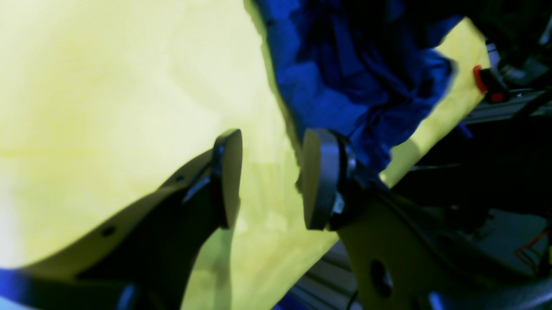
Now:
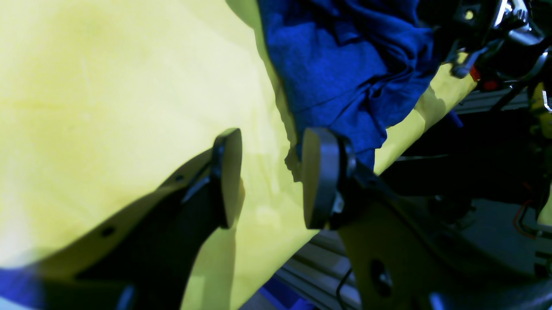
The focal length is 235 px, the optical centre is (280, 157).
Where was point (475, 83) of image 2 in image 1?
[482, 96]
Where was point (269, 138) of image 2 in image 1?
[274, 148]
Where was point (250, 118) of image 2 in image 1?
[257, 129]
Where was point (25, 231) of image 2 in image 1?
hidden
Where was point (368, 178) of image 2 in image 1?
on the gripper
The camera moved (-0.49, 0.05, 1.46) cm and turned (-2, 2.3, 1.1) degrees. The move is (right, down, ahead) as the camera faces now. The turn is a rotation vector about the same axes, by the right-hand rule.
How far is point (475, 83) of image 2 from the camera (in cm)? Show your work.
Same point in image 1: (482, 96)
Lens distortion: small
Corrected for the turn = (482, 96) rotated by (2, -2.3, -1.1) degrees = (467, 86)
Shift in x = 467 - 475 = -8 px, too small to triangulate
Depth ≈ 48.5 cm
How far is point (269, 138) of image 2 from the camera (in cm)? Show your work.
Same point in image 1: (274, 148)
Lens distortion: small
Corrected for the turn = (274, 148) rotated by (2, -2.3, -1.1) degrees = (264, 140)
Shift in x = 264 - 269 = -5 px, too small to triangulate
Depth ≈ 19.0 cm
